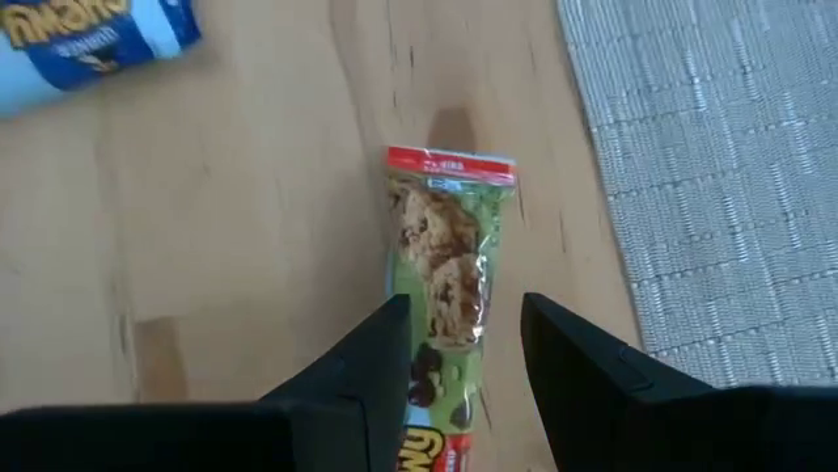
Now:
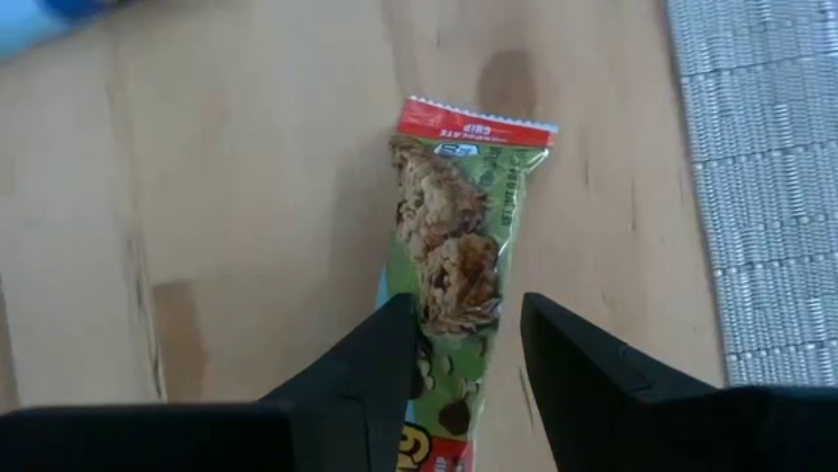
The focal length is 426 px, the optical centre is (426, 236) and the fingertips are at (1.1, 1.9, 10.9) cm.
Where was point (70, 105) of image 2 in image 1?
[61, 162]
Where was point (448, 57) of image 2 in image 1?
[403, 113]
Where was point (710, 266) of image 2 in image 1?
[627, 280]
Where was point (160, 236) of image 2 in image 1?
[145, 278]
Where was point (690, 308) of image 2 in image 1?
[615, 316]
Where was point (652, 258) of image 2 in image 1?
[581, 275]
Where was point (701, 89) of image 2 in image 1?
[607, 137]
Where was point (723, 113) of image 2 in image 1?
[625, 155]
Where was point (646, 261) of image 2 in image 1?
[576, 278]
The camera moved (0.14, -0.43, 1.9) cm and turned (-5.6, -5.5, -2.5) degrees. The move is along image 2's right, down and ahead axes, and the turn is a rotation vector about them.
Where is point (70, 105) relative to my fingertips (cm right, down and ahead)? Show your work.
Match in image 1: (61, 162)
Lens distortion: small
Without the rotation = (61, 162) rotated by (5.6, 5.5, 2.5) degrees = (124, 111)
Shift in x = 124 - 70 = 54 px
Pixels from centre = 124 - 426 = -302 px
Depth = (focal length * move right - pixels from centre * move ahead) / shift = (426 * 0.14 - (-302) * 1.9) / 54 = (59.64 - (-573.8)) / 54 = 633.44 / 54 = 11.7 cm
Right of the camera ≈ -9.9 cm
Down from the camera ≈ -3.7 cm
Offset = (right, down, depth) - fingertips = (-9.9, -3.7, 11.7) - (1.1, 1.9, 10.9) = (-11.0, -5.6, 0.8) cm
Would the fingertips close on that exact spot? no
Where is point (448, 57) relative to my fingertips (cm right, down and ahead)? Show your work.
Match in image 1: (403, 113)
Lens distortion: small, but the parallax is too slight for a reliable depth
Estimated depth ≈ 12.0 cm
Right of the camera = (x - centre x) * depth / focal length = (448 - 426) * 12.0 / 426 = 0.6 cm
Down from the camera = (y - centre y) * depth / focal length = (57 - 236) * 12.0 / 426 = -5.0 cm
Offset = (right, down, depth) - fingertips = (0.6, -5.0, 12.0) - (1.1, 1.9, 10.9) = (-0.5, -6.9, 1.1) cm
Would the fingertips close on that exact spot? no
